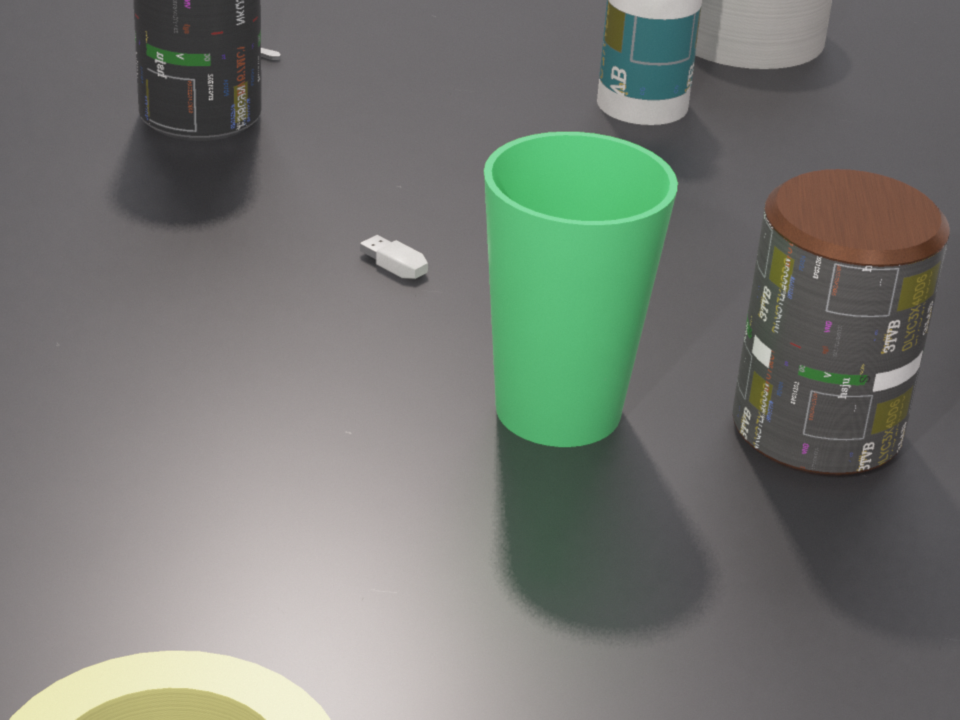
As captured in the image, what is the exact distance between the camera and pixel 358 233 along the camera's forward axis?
951 mm

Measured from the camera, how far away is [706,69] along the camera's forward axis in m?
1.132

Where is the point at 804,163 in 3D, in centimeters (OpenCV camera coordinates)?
(17.6, -10.6, 104.0)

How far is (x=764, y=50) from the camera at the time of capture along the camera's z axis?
113.1 cm

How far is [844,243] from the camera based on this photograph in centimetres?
74.8

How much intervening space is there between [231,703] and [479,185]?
17.45 inches

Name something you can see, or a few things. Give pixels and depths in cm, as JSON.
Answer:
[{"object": "cup", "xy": [571, 277], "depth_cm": 75.6}]

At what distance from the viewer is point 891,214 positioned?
0.770 metres

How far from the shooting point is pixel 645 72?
1.050 m

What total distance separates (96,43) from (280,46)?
10.6cm

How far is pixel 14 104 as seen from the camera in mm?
1045

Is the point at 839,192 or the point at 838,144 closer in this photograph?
the point at 839,192

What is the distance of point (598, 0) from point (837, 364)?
498 millimetres

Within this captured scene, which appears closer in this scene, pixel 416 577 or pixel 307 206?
pixel 416 577

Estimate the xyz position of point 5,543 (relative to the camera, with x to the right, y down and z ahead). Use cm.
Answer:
(-18.3, 7.1, 74.0)

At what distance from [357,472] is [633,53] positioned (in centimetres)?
35.9

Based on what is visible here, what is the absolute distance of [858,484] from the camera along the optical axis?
2.633 ft
